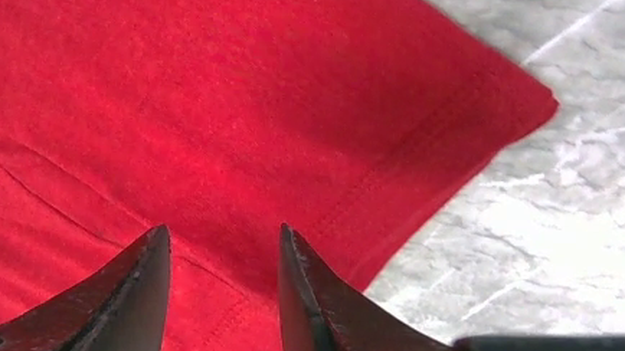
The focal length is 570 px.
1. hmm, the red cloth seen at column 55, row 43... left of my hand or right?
The red cloth seen at column 55, row 43? left.
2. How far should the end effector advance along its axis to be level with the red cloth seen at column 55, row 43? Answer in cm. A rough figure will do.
Something like 7cm.
